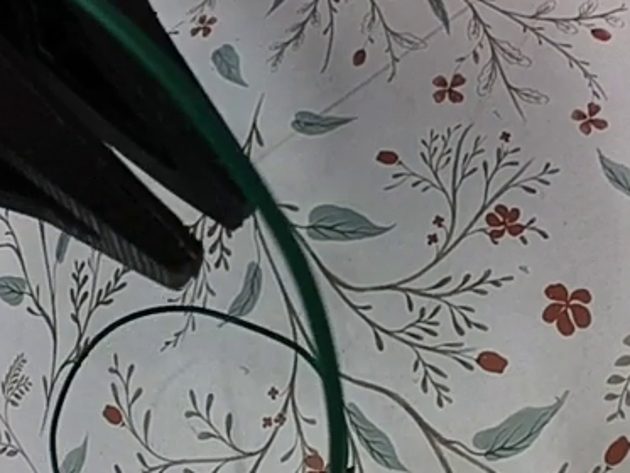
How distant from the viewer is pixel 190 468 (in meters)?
0.197

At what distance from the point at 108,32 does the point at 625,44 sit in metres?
0.189

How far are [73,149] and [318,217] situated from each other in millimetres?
143

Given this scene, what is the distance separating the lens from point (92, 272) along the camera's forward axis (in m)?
0.244

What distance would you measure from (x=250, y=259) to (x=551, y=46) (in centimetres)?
14.1

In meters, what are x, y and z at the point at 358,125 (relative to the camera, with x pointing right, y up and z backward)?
(0.017, 0.042, -0.219)

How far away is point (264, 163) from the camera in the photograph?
0.229 metres

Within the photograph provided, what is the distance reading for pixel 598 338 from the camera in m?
0.162

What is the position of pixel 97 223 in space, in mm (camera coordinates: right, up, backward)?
(-31, 2, -79)

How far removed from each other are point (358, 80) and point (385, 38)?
0.023 metres

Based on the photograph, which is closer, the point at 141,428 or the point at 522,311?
the point at 522,311

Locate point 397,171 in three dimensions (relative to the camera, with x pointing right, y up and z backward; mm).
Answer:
(30, 23, -206)

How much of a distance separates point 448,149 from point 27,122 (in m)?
0.158

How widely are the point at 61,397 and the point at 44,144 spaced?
0.193 meters

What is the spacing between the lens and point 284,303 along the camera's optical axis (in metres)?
0.205

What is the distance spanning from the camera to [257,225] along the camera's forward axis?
0.220 meters

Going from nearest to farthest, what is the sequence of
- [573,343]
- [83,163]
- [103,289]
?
[83,163] → [573,343] → [103,289]

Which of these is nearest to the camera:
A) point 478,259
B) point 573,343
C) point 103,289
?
point 573,343

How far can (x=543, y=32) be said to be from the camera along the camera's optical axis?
0.202 m

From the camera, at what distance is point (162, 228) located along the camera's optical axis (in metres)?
0.079

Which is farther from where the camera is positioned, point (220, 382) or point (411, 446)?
point (220, 382)

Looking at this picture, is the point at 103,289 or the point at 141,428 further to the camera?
the point at 103,289

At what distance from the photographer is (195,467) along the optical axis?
0.196 metres
